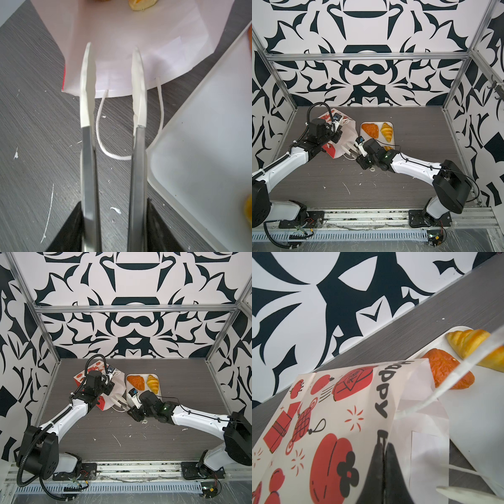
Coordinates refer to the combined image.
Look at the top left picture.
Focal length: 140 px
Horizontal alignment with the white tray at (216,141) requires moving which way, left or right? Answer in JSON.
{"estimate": "right"}
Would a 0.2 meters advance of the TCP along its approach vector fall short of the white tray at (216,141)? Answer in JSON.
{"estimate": false}
